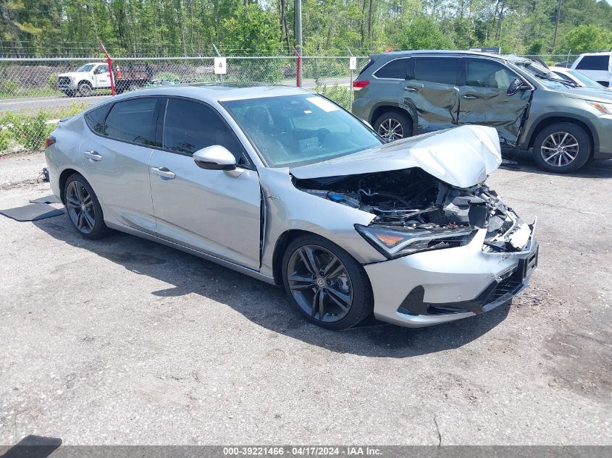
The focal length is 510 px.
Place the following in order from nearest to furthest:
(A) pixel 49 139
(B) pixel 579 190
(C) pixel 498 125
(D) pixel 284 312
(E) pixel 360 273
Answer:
(E) pixel 360 273
(D) pixel 284 312
(A) pixel 49 139
(B) pixel 579 190
(C) pixel 498 125

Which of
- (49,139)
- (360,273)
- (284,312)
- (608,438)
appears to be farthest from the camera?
(49,139)

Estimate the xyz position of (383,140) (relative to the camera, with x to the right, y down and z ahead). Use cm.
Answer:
(75, -85, 491)

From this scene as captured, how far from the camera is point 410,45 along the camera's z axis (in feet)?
134

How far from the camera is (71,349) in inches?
138

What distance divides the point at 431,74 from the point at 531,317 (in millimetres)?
6780

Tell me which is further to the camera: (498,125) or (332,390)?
(498,125)

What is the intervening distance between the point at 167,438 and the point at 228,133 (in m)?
2.37

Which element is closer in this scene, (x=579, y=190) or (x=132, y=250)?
(x=132, y=250)

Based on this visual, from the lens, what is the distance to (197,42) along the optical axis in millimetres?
56500

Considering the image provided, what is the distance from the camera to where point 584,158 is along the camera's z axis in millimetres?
8359

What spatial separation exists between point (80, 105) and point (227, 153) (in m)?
10.2

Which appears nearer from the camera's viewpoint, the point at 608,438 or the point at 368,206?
the point at 608,438

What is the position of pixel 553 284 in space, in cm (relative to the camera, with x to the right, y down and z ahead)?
(216, 49, 445)

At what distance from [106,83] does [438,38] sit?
2742cm

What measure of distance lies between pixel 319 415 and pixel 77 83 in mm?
22876

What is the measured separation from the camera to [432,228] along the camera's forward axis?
135 inches

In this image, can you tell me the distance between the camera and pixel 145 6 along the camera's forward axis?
51.0 m

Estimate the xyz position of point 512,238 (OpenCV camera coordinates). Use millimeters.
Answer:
(1473, 67, 3639)

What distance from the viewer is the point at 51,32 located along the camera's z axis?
156 feet

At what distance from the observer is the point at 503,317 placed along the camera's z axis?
3881 mm

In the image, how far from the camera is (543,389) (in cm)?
302

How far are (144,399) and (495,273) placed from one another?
2.32 metres
